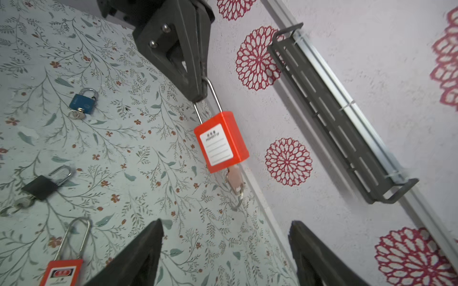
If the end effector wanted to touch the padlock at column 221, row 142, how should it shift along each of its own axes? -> Left by 0.2 inches, up by 0.8 inches and forward by 2.5 inches.
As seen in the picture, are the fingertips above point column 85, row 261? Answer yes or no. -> Yes.
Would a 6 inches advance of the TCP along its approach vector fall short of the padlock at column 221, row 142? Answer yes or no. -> No.
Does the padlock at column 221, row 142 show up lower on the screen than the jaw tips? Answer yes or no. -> No.
